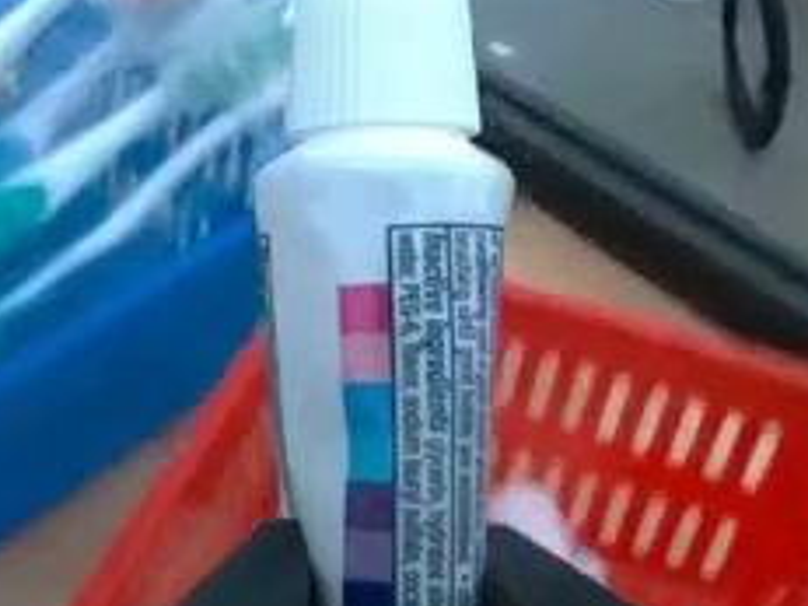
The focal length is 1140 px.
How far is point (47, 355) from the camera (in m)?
0.202
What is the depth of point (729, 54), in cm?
181.5
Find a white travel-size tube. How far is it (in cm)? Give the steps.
Location: (383, 201)
Opposite edges: (281, 453), (491, 453)
Span in the image = 491 - 281 = 210 px
Real span ≈ 1.8 cm
Distance from the camera = focal length · real span / span in the image = 1140 · 1.8 / 210 = 9.8 cm
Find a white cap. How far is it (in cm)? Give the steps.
Location: (383, 12)
Opposite edges: (295, 26), (470, 26)
Span in the image = 470 - 295 = 175 px
Real span ≈ 1.5 cm
Distance from the camera = focal length · real span / span in the image = 1140 · 1.5 / 175 = 9.8 cm
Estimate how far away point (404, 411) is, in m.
0.093
